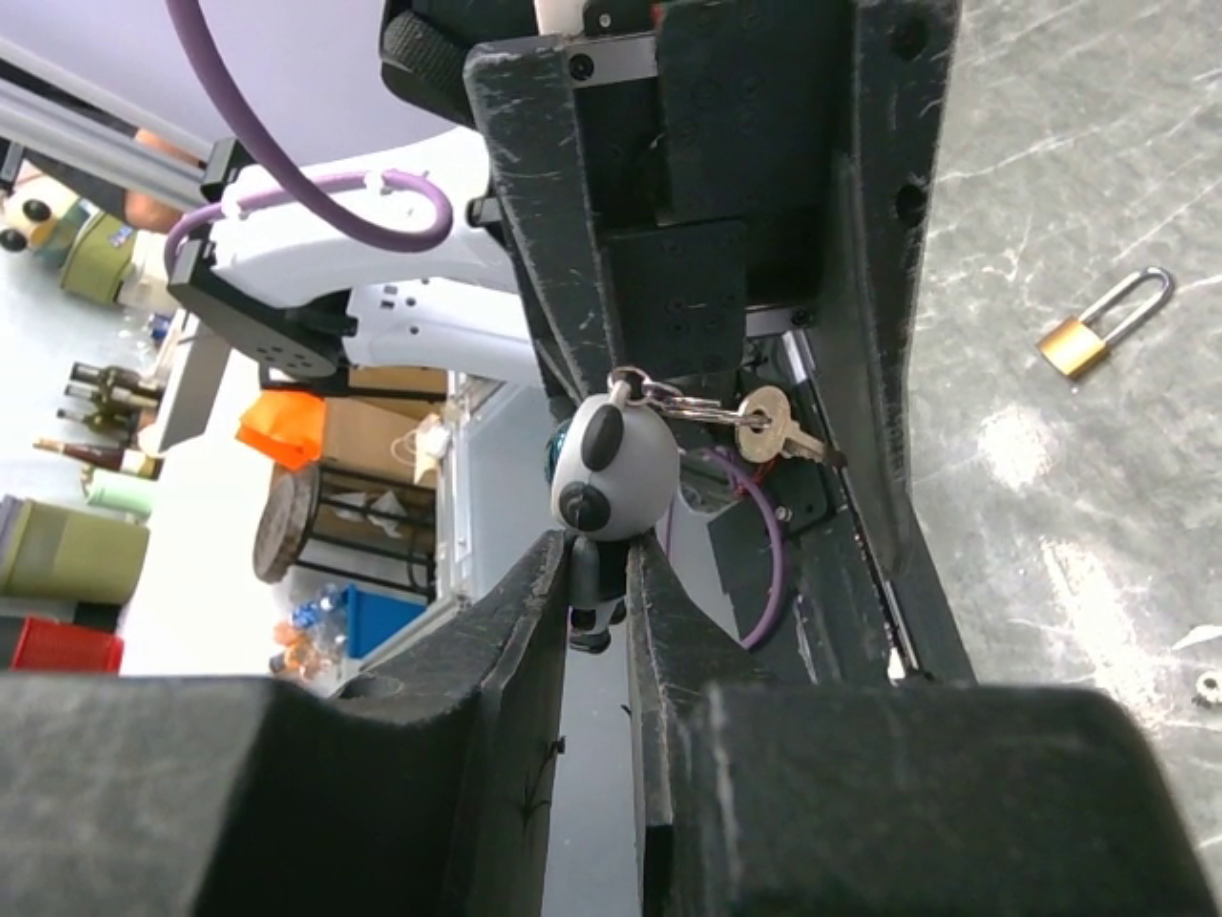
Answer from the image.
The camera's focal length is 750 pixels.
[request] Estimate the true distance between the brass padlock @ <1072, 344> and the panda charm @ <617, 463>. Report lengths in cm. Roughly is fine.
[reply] The vector from the brass padlock @ <1072, 344> to the panda charm @ <617, 463> has a length of 41 centimeters.
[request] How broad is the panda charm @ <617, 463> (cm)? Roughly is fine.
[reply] Side to side, the width of the panda charm @ <617, 463> is about 2 centimeters.
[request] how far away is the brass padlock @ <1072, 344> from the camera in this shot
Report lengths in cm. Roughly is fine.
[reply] The brass padlock @ <1072, 344> appears at a camera distance of 43 centimeters.
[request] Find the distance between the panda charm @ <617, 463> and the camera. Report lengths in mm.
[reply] From where the picture was taken, the panda charm @ <617, 463> is about 131 millimeters away.
